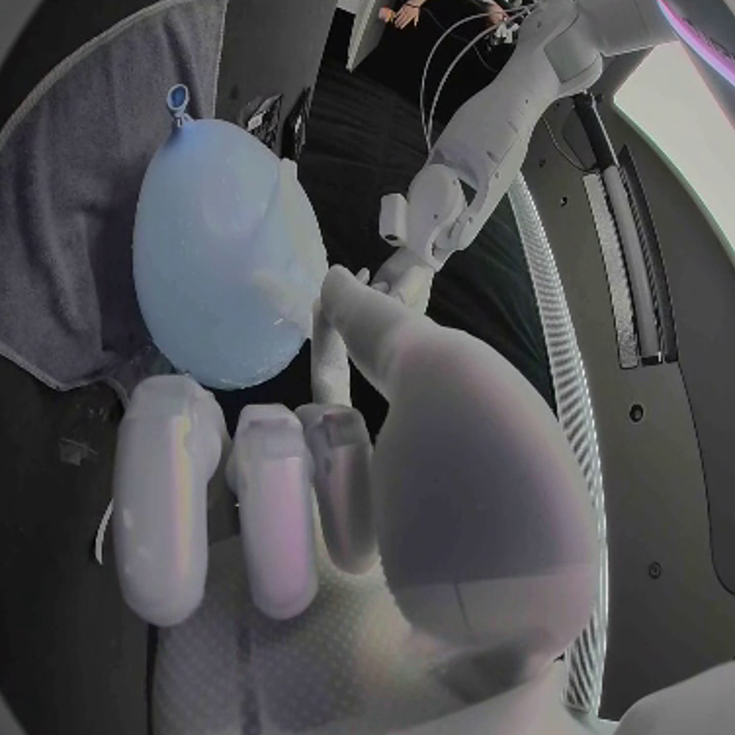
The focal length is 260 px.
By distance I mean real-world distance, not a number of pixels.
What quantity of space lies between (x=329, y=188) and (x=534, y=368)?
1.453 m

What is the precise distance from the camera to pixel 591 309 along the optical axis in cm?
129.2

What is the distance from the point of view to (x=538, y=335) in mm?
1600

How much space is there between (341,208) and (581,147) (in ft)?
6.727

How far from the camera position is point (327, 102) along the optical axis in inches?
57.10

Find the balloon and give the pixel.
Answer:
[219, 255]

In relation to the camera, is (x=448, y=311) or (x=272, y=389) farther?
(x=448, y=311)

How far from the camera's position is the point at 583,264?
1.392m

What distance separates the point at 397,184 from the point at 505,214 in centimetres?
124.7

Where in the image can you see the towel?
(57, 204)

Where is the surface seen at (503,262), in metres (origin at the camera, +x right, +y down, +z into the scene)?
(0.967, -0.610, 1.675)

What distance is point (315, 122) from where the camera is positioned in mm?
1309

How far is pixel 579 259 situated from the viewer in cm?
142.6

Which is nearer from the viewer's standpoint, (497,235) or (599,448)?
(599,448)

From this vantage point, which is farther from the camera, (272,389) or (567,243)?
(567,243)

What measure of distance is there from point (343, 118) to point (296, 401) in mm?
1554

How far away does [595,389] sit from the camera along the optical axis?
1.185 meters

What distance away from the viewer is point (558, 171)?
5.471ft

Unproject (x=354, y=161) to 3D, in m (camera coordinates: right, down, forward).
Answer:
(-0.078, -0.931, 1.313)
